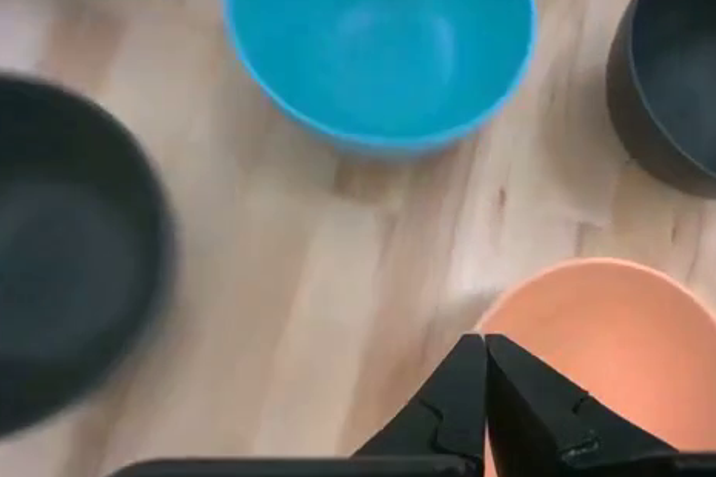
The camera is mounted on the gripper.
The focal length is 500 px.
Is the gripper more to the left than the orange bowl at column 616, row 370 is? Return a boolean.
True

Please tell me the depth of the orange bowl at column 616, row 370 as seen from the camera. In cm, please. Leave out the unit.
28.8

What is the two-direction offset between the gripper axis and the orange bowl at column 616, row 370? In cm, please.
9.5 to the right and 10.2 down

